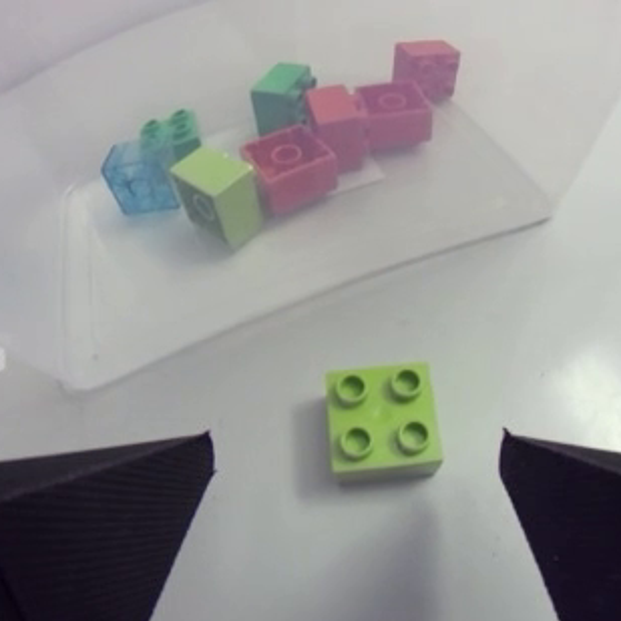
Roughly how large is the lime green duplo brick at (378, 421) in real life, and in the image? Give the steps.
Actual size ≈ 3.2 cm
Opposite edges: (326, 426), (436, 416)
Size in the image = √((436 - 326)² + (426 - 416)²) = 110 px
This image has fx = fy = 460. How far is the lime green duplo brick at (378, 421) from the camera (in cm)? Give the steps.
Distance = focal length · actual size / size in the image = 460 · 3.2 / 110 = 13.4 cm
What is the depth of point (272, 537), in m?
0.130
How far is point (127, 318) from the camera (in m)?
0.168
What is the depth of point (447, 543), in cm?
12.7
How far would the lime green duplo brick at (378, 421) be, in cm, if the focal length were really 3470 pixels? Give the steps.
Distance = focal length · actual size / size in the image = 3470 · 3.2 / 110 = 100.9 cm
